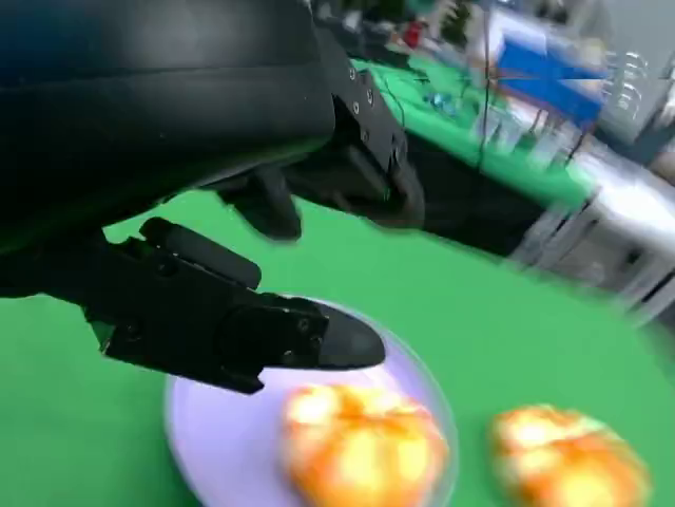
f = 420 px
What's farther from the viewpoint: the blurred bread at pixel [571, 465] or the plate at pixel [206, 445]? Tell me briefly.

I'd go with the blurred bread.

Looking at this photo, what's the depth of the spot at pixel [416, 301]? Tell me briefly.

About 43.4 cm from the camera.

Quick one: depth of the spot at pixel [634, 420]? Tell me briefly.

Its depth is about 37.7 cm.

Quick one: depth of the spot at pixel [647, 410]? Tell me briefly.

Roughly 39.3 cm from the viewpoint.

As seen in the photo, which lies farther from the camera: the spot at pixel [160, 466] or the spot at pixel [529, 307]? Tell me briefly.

The more distant is the spot at pixel [529, 307].

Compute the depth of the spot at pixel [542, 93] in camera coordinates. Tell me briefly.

82.8 cm or so.

